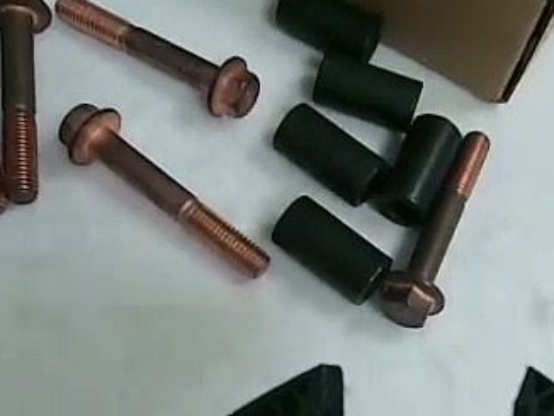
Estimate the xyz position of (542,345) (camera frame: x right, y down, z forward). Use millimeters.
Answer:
(82, 42, 228)

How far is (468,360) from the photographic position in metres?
0.23

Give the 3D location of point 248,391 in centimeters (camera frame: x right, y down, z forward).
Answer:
(-0.8, 5.3, 22.0)

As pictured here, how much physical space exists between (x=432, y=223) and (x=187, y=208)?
75mm

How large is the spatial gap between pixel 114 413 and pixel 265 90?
0.12m

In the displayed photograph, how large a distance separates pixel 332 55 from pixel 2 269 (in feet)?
0.40

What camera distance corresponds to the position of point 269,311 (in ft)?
0.76

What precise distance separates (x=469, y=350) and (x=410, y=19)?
11.4 centimetres

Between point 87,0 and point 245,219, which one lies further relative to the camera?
point 87,0

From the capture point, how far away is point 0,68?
0.27 metres

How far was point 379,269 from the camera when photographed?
0.22 metres

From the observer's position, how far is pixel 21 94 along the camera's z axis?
0.826 ft

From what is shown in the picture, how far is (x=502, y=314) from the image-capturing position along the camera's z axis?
0.763 feet

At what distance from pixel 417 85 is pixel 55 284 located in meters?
0.13

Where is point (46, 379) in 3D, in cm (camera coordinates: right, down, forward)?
(-6.3, 4.8, 22.0)

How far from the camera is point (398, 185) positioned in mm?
238

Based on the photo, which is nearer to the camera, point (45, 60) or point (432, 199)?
point (432, 199)

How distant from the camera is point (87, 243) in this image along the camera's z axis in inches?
9.44

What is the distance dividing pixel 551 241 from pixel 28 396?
166mm

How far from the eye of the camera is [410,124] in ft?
0.85
